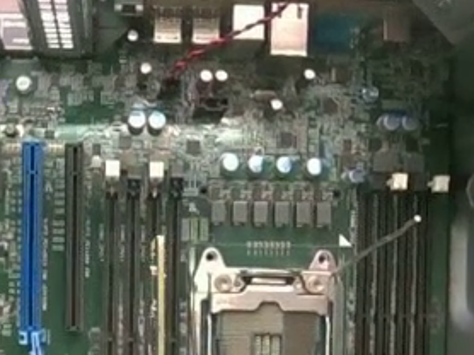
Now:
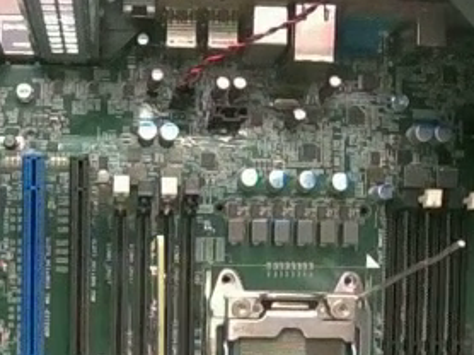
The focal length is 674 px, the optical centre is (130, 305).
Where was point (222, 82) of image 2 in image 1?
[205, 75]
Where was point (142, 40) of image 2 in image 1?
[132, 36]
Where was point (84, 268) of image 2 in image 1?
[78, 247]
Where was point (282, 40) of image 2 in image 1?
[259, 36]
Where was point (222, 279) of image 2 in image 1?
[206, 256]
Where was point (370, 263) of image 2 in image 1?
[343, 242]
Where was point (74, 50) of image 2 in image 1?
[69, 45]
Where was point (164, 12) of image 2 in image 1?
[152, 11]
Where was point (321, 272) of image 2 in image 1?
[297, 250]
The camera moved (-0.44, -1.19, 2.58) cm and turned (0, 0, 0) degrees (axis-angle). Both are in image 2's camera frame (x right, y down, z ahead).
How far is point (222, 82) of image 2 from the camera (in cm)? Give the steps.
In image 1: (205, 75)
Lens distortion: small
With the camera's turn undone = (205, 75) rotated by (0, 0, 0) degrees = (205, 75)
Disparity in x = 205 - 222 = -17 px
Pixels from centre = 205 - 130 = 75 px
Depth = (focal length * move right - pixels from centre * move ahead) / disparity = (674 * (-0.44) - 75 * 2.58) / (-17) = (-296.56 - 193.5) / (-17) = -490.06 / (-17) = 28.8 cm
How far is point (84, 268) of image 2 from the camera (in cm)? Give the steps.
In image 1: (78, 247)
Lens distortion: small
With the camera's turn undone = (78, 247) rotated by (0, 0, 0) degrees = (78, 247)
Disparity in y = 247 - 268 = -21 px
Pixels from centre = 247 - 305 = -58 px
Depth = (focal length * move down - pixels from centre * move ahead) / disparity = (674 * (-1.19) - (-58) * 2.58) / (-21) = (-802.06 - (-149.64)) / (-21) = -652.42 / (-21) = 31.1 cm
